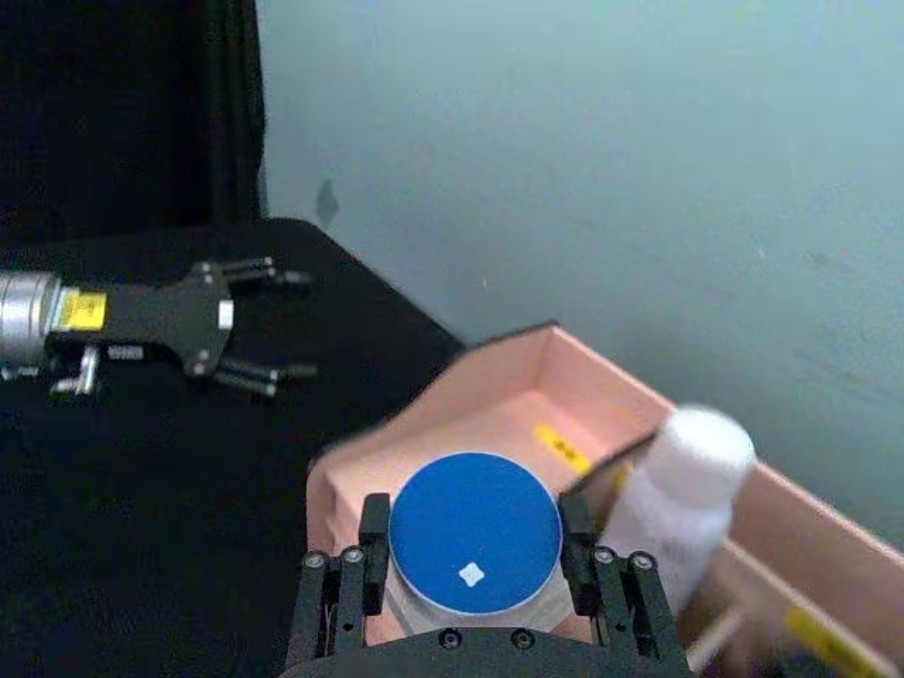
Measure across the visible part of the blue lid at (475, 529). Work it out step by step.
Real size ~ 4.3 cm
Endpoints: (475, 452), (475, 615)
Size in the image = 615 - 452 = 163 px
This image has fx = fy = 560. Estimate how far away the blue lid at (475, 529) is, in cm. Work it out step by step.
Depth = focal length * real size / size in the image = 560 * 4.3 / 163 = 14.8 cm
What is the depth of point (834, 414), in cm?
34.4
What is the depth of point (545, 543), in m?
0.149
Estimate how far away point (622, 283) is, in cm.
44.2
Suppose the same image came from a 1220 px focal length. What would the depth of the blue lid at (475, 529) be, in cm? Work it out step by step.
Depth = focal length * real size / size in the image = 1220 * 4.3 / 163 = 32.2 cm
